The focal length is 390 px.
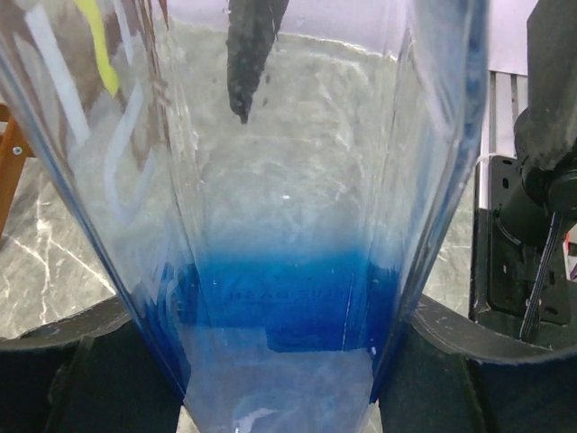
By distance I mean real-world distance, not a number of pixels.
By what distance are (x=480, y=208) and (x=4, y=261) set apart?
48.9cm

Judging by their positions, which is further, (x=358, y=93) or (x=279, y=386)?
(x=358, y=93)

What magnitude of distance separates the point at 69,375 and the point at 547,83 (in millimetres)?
143

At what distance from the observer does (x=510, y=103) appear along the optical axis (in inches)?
20.62

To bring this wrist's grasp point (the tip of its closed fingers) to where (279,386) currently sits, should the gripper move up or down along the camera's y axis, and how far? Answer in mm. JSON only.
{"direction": "down", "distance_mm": 17}

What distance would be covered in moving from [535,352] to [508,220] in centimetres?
35.8

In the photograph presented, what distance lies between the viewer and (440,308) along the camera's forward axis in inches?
3.69

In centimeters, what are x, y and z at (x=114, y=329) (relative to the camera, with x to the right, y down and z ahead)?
(-3.4, 2.2, 7.8)

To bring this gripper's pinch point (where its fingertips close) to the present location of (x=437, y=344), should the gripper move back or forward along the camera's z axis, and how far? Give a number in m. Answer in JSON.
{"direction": "back", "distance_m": 0.079}

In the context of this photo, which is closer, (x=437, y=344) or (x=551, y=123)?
(x=437, y=344)

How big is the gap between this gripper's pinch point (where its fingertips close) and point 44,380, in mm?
100

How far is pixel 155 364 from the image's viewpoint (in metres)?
0.10

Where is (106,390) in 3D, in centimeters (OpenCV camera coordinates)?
(-3.4, 3.2, 7.3)

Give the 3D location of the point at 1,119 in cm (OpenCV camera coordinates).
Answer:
(-31.5, -10.6, 43.3)

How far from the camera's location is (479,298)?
1.145 ft

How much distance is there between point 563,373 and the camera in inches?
1.57

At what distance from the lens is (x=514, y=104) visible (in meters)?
0.52

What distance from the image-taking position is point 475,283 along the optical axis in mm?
362

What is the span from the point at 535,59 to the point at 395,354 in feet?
0.36

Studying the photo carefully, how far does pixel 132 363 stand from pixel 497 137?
1.690ft

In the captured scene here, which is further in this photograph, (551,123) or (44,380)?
(551,123)

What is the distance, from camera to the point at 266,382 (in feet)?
0.27

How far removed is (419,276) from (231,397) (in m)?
0.05

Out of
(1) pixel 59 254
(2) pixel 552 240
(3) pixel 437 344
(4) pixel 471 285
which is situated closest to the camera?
(3) pixel 437 344

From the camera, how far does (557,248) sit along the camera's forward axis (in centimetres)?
36.1

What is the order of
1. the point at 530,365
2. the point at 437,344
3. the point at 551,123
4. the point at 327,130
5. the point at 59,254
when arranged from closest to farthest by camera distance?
1. the point at 530,365
2. the point at 437,344
3. the point at 551,123
4. the point at 327,130
5. the point at 59,254

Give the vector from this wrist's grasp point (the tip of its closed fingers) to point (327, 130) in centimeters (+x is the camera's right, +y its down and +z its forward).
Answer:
(2.1, -6.1, 4.4)
